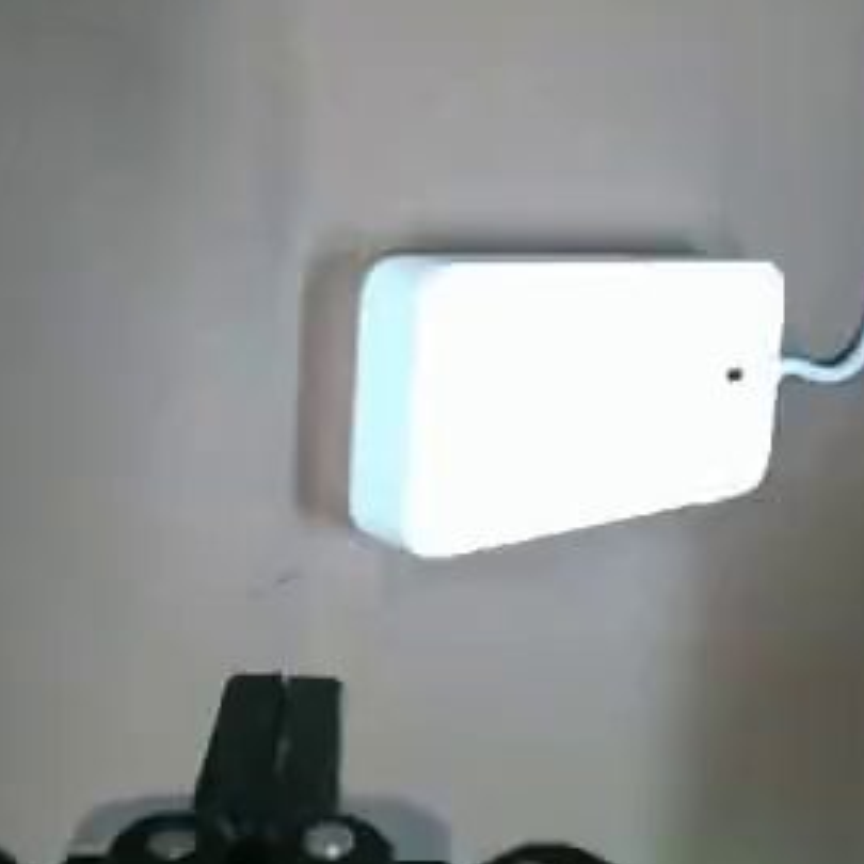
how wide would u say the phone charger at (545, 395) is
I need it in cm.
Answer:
8.7 centimeters
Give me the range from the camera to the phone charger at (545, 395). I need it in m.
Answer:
0.383 meters
